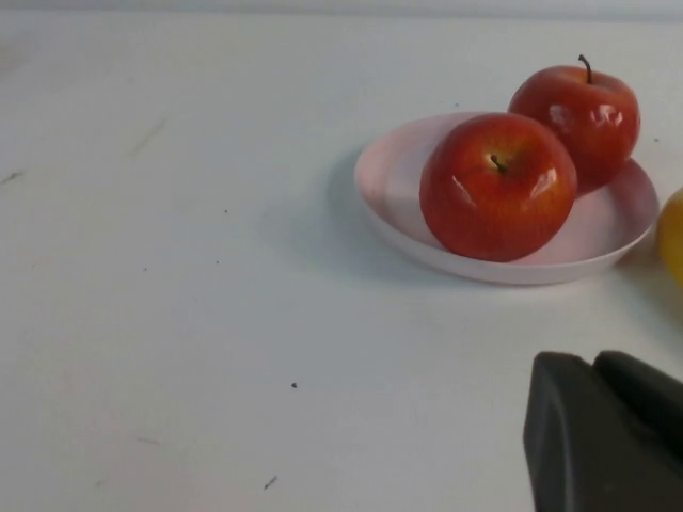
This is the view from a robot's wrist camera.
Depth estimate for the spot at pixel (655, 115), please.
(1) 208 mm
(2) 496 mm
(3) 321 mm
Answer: 2
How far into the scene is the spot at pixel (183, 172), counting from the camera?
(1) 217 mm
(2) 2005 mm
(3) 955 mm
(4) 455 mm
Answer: 4
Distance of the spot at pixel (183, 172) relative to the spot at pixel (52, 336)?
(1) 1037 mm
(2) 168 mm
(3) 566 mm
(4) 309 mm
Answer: 2
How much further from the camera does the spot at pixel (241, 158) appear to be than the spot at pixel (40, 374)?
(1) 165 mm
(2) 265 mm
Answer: 1
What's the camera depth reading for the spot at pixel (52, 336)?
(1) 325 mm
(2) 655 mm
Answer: 1
